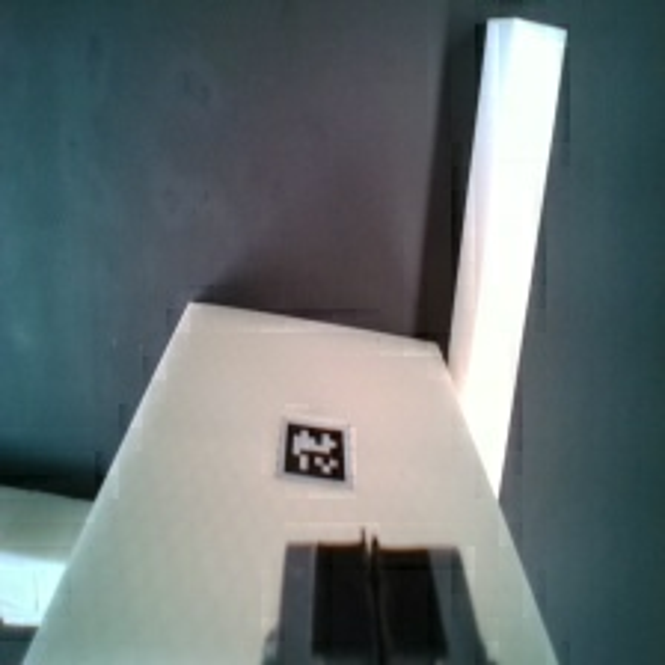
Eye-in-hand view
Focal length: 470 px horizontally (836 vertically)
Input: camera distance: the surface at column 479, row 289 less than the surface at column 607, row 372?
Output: Yes.
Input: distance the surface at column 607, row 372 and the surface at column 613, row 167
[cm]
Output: 5.8 centimetres.
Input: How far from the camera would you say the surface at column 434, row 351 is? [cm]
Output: 22.0 centimetres.
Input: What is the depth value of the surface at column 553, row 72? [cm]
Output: 17.9 centimetres.
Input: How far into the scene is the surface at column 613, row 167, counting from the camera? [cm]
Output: 21.7 centimetres.
